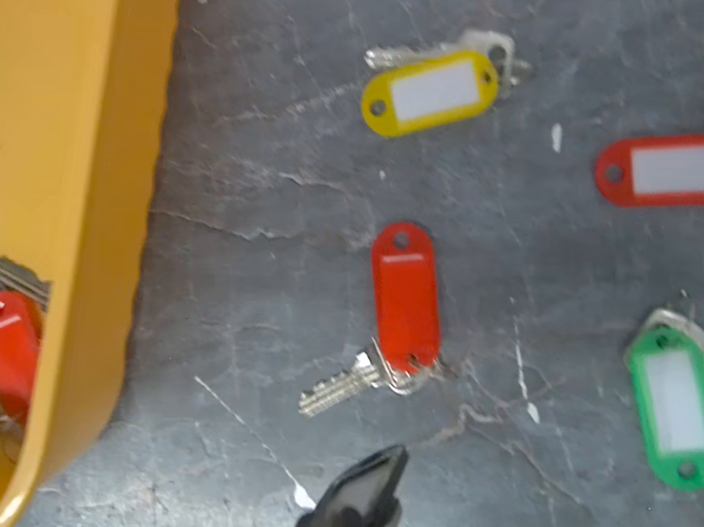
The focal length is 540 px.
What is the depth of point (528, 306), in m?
0.191
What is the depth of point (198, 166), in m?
0.212
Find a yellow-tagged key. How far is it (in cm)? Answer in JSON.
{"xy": [443, 90], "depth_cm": 19.6}
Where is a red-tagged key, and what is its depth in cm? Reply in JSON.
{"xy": [676, 170], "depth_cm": 18.4}
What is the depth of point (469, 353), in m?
0.192
